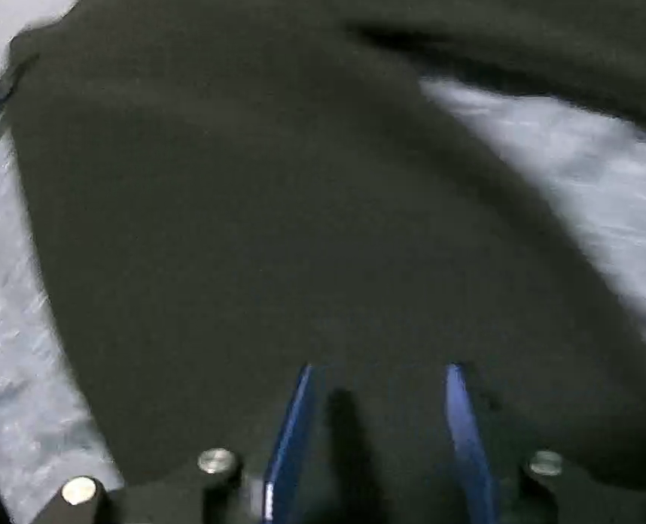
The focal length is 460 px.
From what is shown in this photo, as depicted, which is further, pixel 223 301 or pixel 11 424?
pixel 11 424

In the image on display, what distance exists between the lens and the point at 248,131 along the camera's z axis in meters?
0.211

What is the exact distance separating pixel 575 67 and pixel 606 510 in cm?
17.4

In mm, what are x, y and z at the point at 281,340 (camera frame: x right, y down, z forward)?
(-15, 29, 168)

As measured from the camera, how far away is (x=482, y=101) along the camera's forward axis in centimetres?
19.2

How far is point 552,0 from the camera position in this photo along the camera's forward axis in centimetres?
17.5

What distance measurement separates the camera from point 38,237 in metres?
0.237

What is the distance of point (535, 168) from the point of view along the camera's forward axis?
0.175m

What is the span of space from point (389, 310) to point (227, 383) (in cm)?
6.7

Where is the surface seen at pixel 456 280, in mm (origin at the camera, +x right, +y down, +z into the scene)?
(47, 6, 158)

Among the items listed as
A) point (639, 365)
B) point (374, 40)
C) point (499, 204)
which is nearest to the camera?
point (639, 365)

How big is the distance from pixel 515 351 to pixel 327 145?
0.113 m

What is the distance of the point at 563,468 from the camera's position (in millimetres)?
70

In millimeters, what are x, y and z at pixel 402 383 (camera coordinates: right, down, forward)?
(26, 40, 149)

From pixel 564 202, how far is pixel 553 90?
5.4 cm

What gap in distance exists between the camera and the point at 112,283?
0.673 ft

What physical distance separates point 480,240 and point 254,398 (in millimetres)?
100

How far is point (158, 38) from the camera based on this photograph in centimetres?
26.6

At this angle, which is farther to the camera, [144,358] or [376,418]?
[144,358]

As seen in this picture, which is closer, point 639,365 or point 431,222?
point 639,365

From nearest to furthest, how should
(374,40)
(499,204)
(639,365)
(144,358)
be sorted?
(639,365) → (499,204) → (144,358) → (374,40)

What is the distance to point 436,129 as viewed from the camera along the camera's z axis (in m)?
0.180

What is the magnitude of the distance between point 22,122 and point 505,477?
1.229 feet
